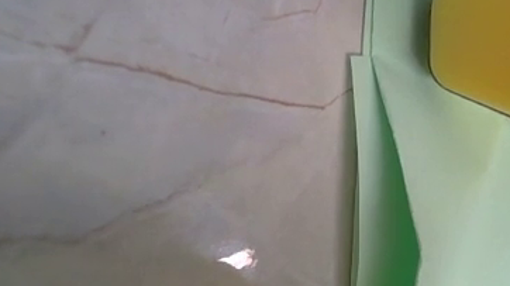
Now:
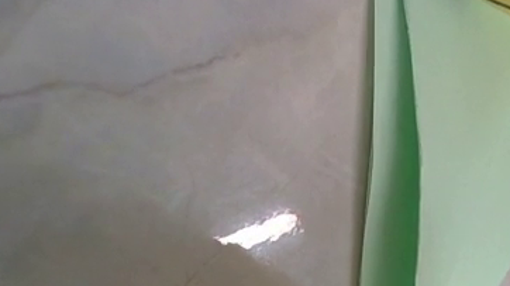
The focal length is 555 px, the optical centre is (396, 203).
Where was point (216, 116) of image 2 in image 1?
[176, 250]
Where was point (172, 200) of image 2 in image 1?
out of view
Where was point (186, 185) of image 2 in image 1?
out of view
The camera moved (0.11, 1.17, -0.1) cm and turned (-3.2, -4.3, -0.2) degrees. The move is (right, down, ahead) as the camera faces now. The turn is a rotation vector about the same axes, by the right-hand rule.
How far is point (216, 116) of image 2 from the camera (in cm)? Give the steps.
In image 1: (176, 250)
Lens distortion: small
Corrected for the turn = (176, 250) rotated by (3.2, 4.3, 0.2) degrees = (223, 217)
Shift in y = 217 - 116 = 101 px
Pixels from centre = 217 - 203 = 14 px
Depth = (focal length * move down - pixels from centre * move ahead) / shift = (555 * 1.17 - 14 * (-0.1)) / 101 = (649.35 - (-1.4)) / 101 = 650.75 / 101 = 6.4 cm
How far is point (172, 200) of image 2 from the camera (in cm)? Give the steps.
In image 1: out of view, so can't triangulate
Depth by eye ≈ 6.3 cm
